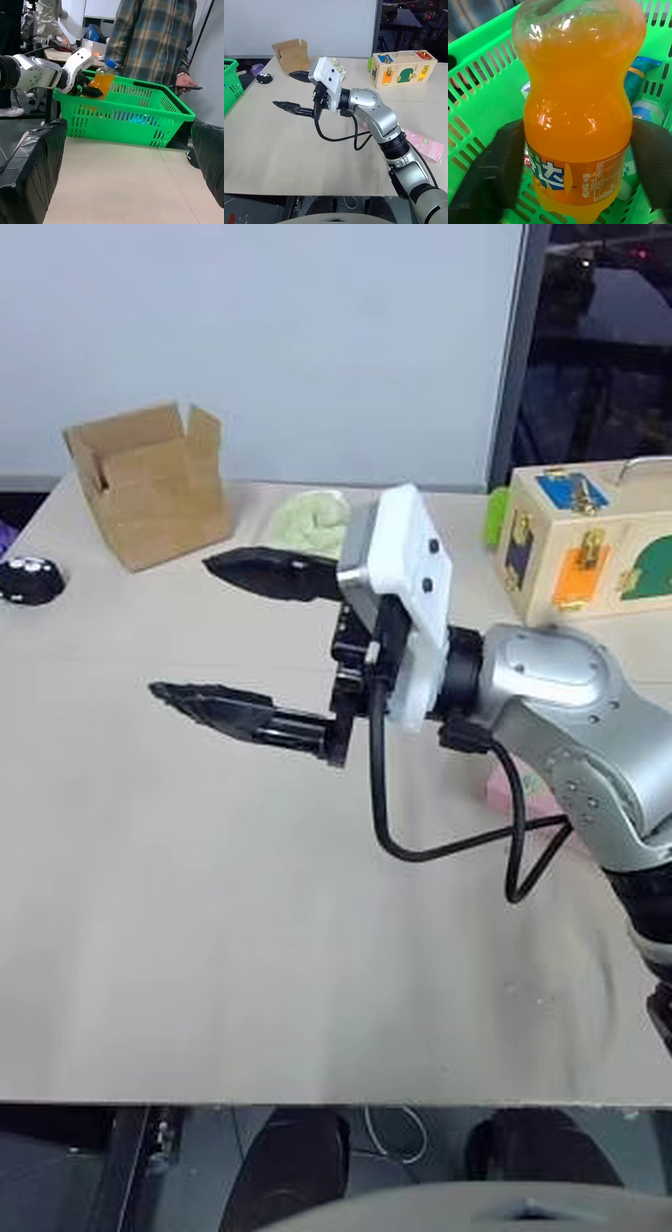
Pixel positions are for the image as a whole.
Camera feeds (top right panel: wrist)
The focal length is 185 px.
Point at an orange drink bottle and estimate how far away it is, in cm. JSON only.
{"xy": [578, 116], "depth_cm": 7.8}
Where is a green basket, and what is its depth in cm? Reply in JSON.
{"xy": [466, 116], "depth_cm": 25.1}
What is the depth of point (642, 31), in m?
0.076
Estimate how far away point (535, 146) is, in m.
0.088
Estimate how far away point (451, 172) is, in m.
0.249
